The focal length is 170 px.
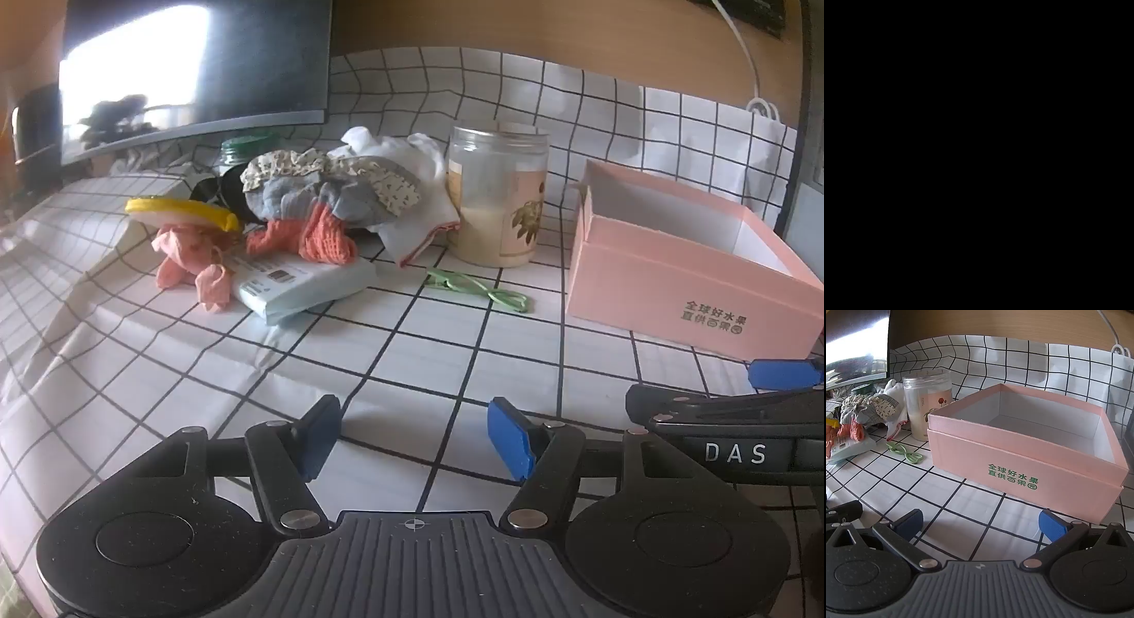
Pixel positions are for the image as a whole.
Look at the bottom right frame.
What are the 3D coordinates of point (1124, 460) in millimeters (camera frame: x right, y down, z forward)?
(122, -4, 113)

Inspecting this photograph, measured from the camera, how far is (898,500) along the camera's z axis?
17.3 centimetres

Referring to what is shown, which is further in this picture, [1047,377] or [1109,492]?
[1047,377]

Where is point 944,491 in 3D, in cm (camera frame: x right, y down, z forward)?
(-3.8, 2.9, 18.6)

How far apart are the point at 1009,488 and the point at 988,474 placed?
0.03m

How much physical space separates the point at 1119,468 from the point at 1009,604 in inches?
5.05

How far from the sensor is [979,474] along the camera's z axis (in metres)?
0.18

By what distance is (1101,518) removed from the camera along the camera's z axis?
0.445 ft

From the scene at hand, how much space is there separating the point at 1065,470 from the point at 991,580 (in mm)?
111

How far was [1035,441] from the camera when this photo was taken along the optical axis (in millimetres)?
135

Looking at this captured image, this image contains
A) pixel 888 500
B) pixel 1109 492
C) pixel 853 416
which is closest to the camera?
pixel 1109 492

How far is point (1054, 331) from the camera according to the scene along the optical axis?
0.28 metres

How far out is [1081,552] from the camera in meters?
0.06

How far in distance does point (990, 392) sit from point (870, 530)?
275 mm

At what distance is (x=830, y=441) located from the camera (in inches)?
9.96

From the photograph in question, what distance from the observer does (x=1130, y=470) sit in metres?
0.21

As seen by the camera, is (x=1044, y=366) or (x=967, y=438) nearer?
(x=967, y=438)
